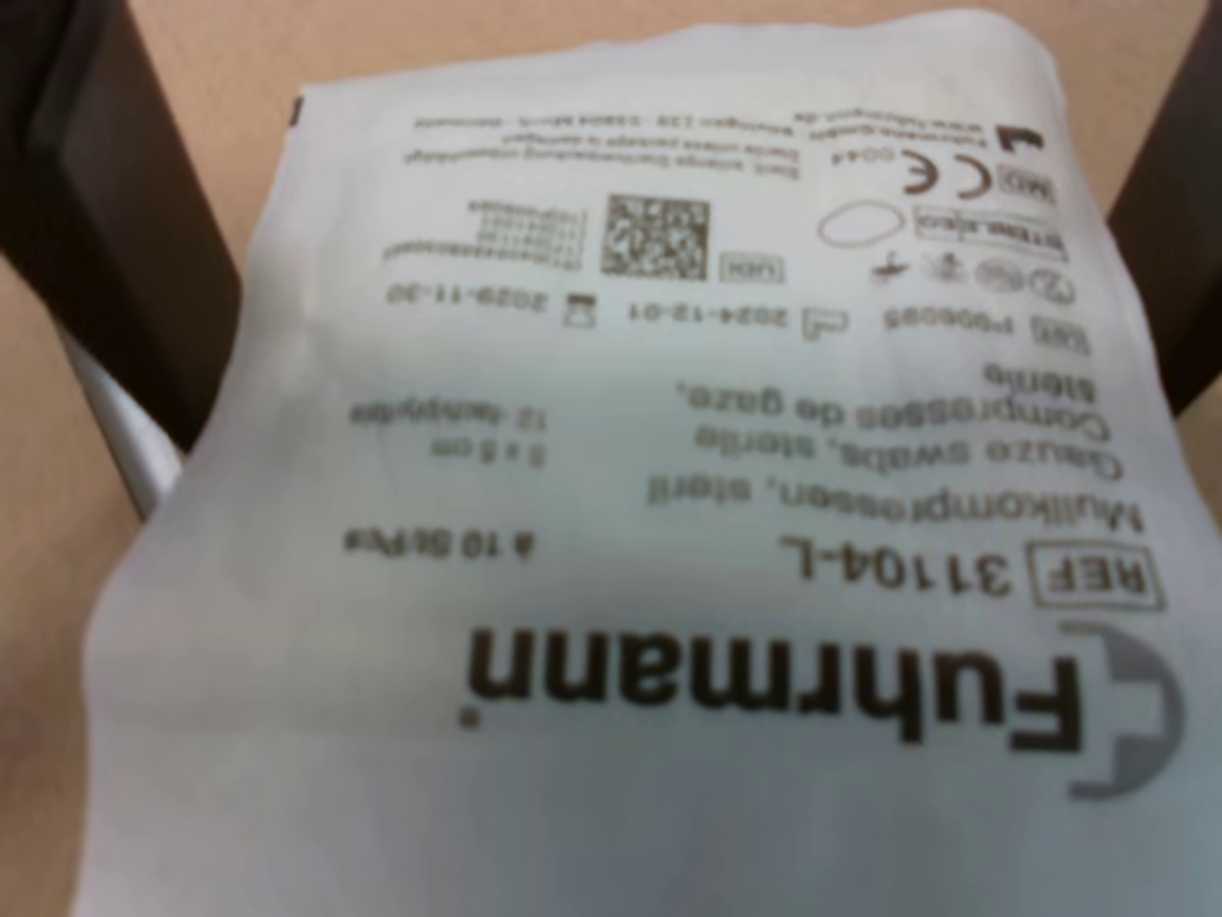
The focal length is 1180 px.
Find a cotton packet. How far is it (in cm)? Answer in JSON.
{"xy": [669, 518], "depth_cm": 7.5}
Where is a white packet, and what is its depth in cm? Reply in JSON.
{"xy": [631, 518], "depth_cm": 7.5}
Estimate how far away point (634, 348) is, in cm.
8.4
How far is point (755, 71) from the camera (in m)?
0.105
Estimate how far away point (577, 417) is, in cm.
8.0
